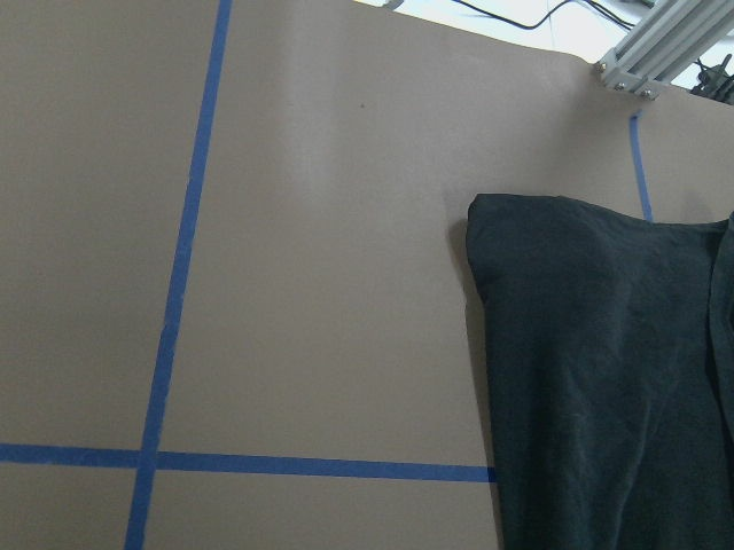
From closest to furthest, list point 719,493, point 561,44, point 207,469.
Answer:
point 207,469 < point 719,493 < point 561,44

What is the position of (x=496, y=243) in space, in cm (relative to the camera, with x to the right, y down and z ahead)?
(10.3, -2.8, 42.7)

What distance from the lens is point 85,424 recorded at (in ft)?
1.00

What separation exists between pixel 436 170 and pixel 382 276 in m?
0.11

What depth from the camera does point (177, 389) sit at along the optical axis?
32.6 centimetres

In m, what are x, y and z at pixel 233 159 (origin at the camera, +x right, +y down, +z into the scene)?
(-0.099, -0.087, 0.392)

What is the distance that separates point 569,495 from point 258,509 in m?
0.21

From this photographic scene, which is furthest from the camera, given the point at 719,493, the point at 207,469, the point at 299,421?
the point at 719,493

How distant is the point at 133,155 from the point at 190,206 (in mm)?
54

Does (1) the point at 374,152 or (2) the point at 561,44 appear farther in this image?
(2) the point at 561,44

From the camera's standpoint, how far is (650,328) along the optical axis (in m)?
0.45

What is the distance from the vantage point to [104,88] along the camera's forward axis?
382 millimetres

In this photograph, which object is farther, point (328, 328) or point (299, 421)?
point (328, 328)

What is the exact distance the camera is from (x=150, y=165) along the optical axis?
0.37m

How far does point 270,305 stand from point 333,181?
0.11 meters

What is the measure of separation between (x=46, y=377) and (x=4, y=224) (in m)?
0.10

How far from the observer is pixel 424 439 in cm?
36.0

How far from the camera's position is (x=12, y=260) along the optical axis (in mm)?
325

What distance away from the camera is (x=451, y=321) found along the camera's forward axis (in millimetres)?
398

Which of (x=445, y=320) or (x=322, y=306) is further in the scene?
(x=445, y=320)

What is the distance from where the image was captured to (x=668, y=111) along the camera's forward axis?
0.55 m

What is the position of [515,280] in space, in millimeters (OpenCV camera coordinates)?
(117, 2, 422)

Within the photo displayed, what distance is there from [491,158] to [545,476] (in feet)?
0.85
